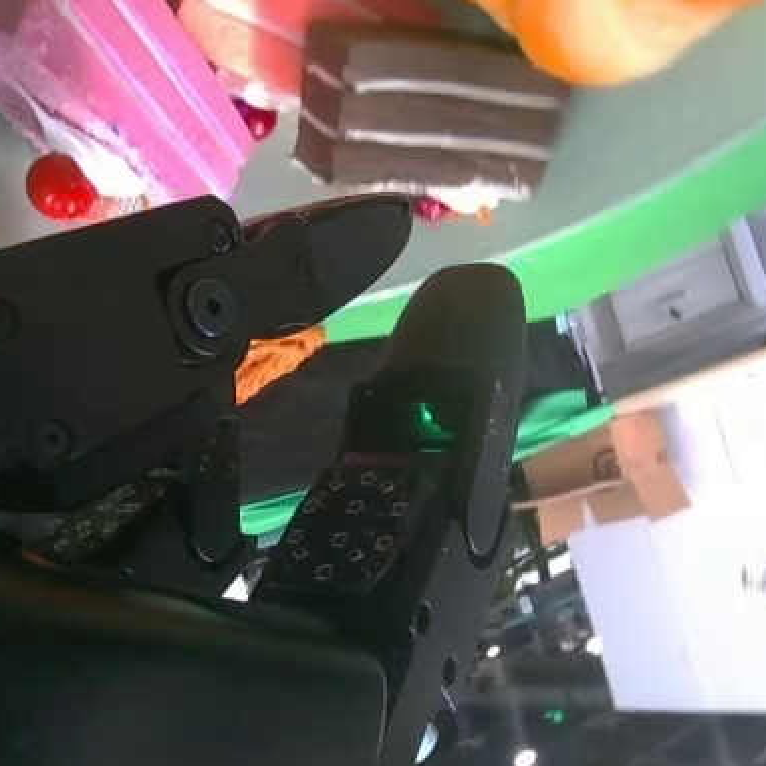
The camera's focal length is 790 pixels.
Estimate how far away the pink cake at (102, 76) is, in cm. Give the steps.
Real size ~ 3.9 cm
Edge pixels: (34, 143), (170, 12)
Apparent size = sqrt((170 - 34)**2 + (143 - 12)**2) = 189 px
Distance = focal length * real size / apparent size = 790 * 3.9 / 189 = 16.3 cm
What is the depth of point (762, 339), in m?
2.008
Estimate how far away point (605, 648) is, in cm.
306.2
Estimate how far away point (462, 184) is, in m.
0.201
